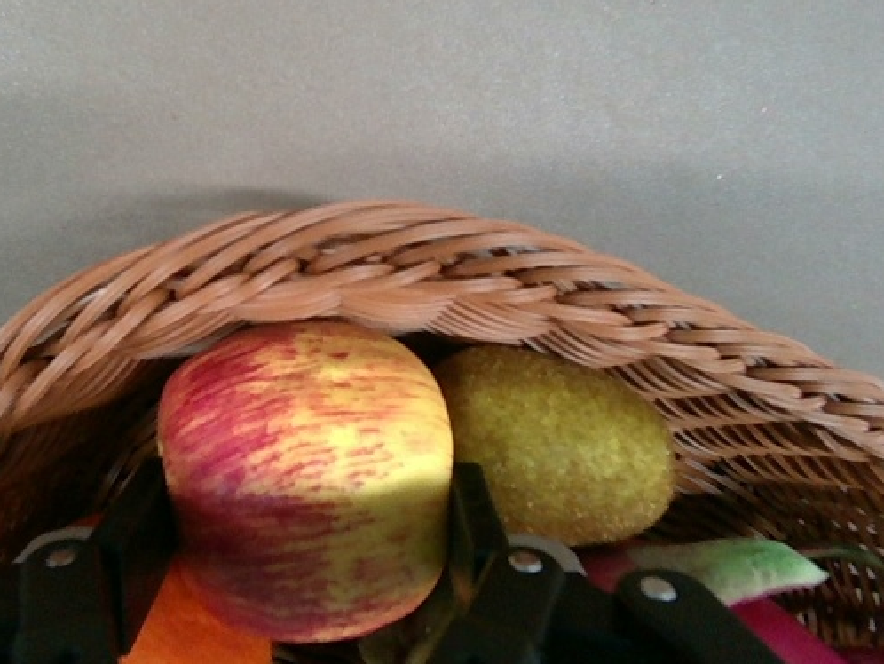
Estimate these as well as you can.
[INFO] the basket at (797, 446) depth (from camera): 18 cm
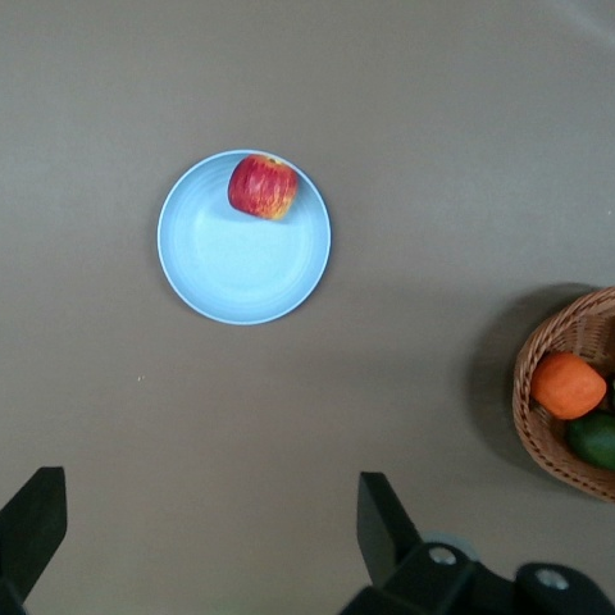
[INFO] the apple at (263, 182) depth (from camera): 51 cm
